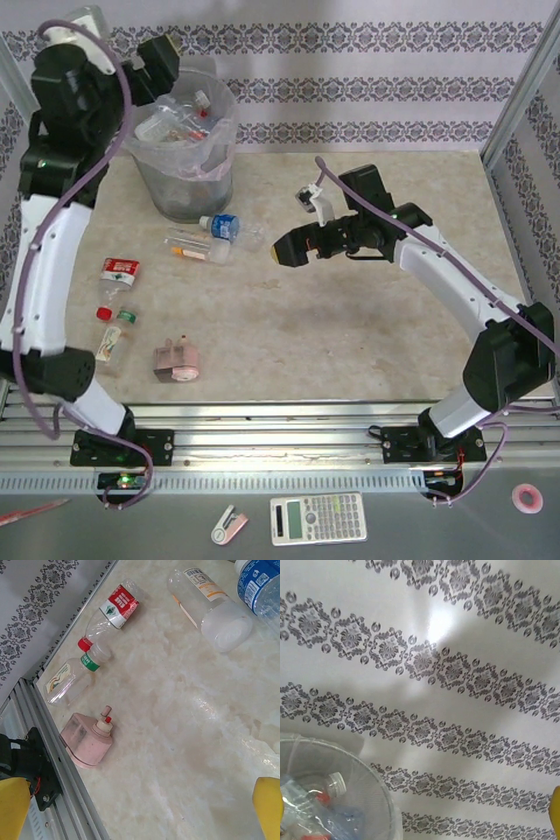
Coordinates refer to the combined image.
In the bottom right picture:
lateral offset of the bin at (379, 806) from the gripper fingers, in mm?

left 59 millimeters

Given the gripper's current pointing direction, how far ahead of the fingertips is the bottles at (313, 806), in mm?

~253 millimeters

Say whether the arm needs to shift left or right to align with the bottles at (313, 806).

left

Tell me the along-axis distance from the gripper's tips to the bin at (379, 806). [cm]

~24.3 centimeters

